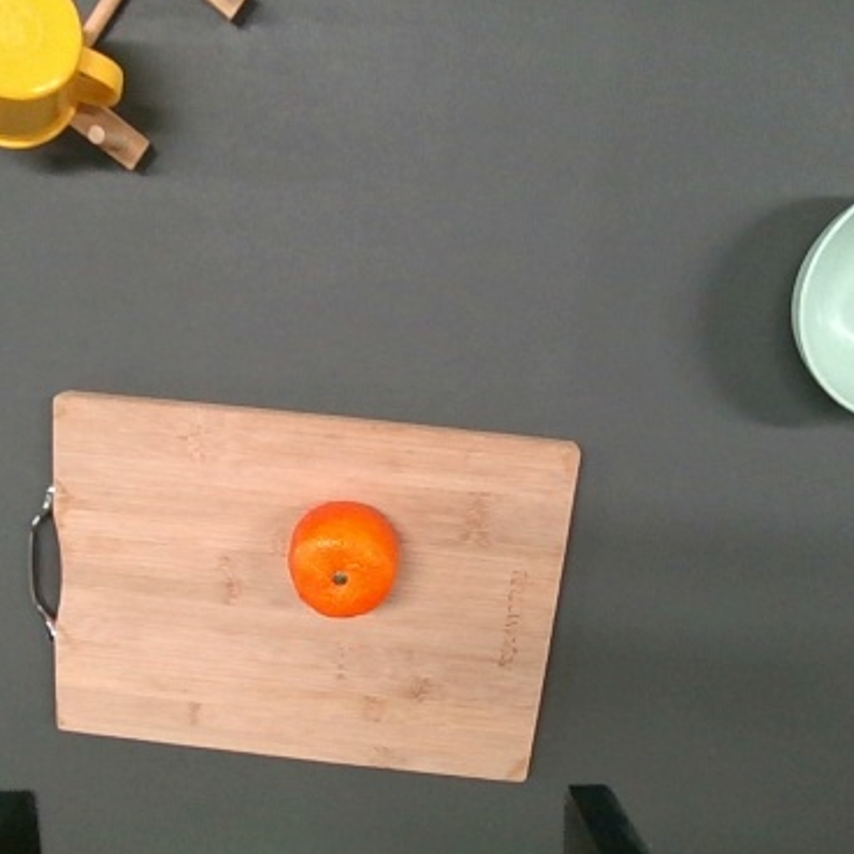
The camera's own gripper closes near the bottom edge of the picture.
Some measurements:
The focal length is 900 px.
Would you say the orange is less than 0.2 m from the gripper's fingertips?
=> Nope.
